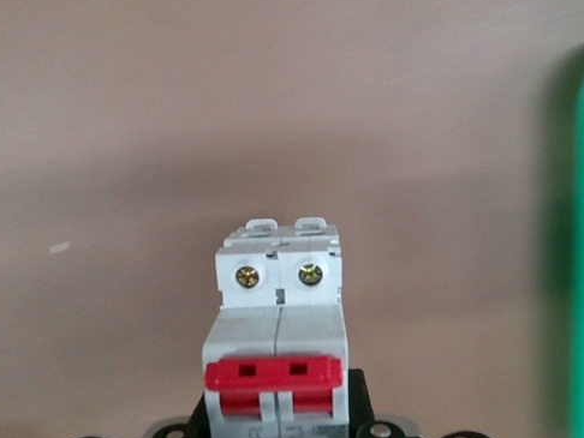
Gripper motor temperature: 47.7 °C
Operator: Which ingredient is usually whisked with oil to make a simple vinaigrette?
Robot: Vinegar
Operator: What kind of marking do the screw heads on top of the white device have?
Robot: Cross-shaped slots
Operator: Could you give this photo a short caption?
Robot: Circuit breaker near a robot gripper
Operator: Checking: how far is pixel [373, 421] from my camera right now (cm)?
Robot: 12 cm
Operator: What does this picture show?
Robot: A white two-pole circuit breaker with a red switch sits at the bottom of the view by black gripper parts, over a plain brownish surface with a green edge at the right.
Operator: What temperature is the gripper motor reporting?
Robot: The gripper motor is at 47.7 °C.
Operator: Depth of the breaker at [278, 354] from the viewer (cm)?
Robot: 11 cm
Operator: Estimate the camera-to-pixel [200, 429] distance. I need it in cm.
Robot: 12 cm
